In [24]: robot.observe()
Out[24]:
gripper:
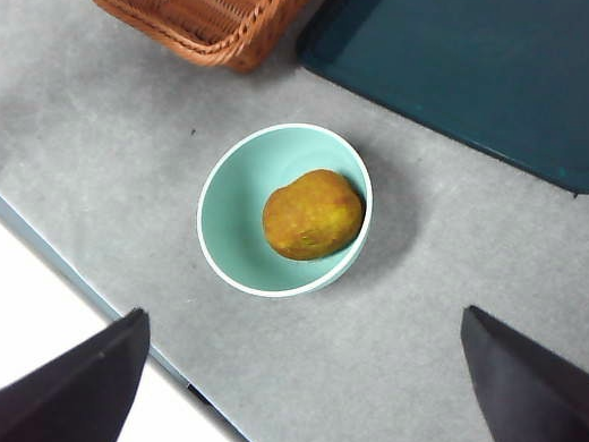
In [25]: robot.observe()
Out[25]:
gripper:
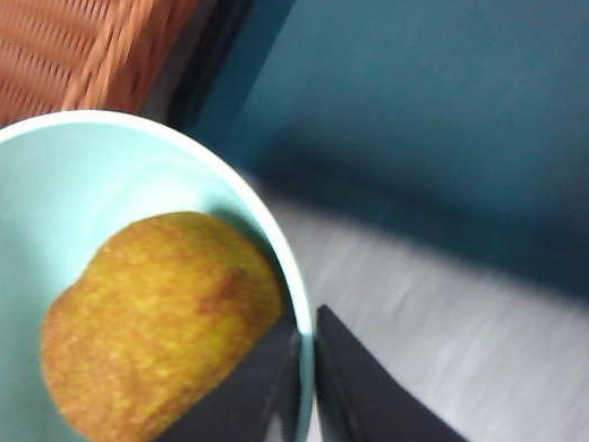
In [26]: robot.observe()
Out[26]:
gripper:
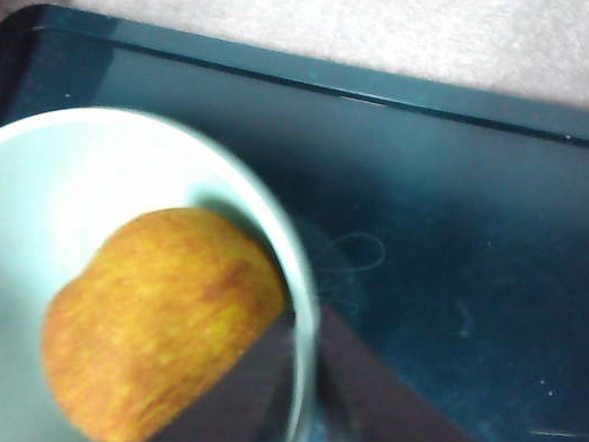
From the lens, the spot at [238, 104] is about 7.4 inches away.
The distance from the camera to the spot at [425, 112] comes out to 6.7 inches.
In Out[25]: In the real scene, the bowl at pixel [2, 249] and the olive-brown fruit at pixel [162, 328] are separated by 2.8 inches, point to point.
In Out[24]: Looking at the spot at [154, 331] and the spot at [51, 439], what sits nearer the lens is the spot at [51, 439].
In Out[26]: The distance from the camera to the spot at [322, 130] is 7.0 inches.
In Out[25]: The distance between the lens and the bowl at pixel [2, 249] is 6.4 inches.
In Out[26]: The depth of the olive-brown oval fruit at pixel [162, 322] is 5.1 inches.
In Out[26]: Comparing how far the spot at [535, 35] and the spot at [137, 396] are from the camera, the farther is the spot at [535, 35].
